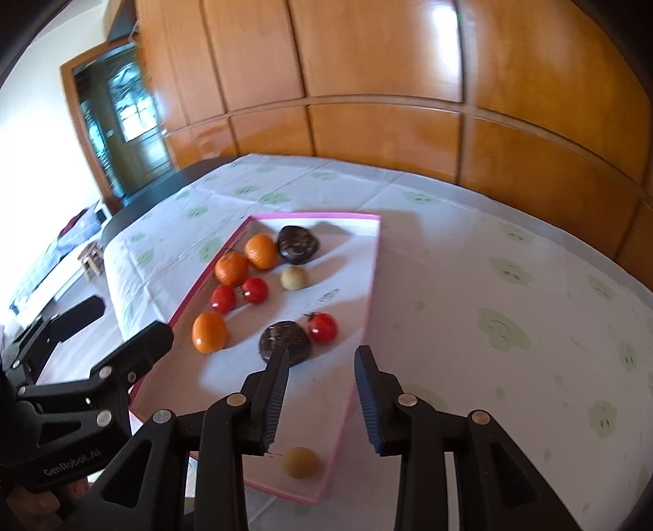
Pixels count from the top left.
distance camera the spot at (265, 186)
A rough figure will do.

Somewhere near 497 mm.

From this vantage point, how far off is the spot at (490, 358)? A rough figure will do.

The depth is 187 mm.

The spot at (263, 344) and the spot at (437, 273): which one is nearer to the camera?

The spot at (263, 344) sits closer.

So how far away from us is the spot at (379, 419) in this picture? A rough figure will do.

Looks like 73 mm.

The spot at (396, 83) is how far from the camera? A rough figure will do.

About 352 mm from the camera.

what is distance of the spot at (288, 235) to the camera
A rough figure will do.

Somewhere near 290 mm.

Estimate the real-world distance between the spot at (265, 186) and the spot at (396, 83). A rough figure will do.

Straight line: 349 mm.

